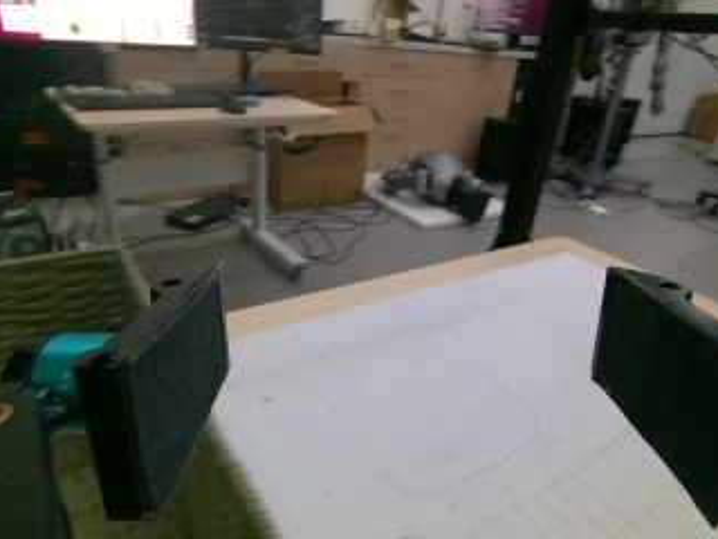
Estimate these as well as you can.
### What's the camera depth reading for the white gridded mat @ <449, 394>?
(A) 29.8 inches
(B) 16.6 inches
(B)

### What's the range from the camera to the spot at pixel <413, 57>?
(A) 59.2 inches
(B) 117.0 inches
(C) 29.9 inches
(B)

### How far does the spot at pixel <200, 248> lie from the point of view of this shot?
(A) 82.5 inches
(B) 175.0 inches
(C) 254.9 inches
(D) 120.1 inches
(A)

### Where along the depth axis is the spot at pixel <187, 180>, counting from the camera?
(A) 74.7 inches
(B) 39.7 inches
(A)

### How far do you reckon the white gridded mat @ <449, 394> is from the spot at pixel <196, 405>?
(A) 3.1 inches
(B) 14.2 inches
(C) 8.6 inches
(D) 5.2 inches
(B)

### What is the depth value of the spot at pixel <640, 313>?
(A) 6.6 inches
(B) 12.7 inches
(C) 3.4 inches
(C)

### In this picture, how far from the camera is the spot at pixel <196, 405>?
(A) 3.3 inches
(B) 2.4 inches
(A)

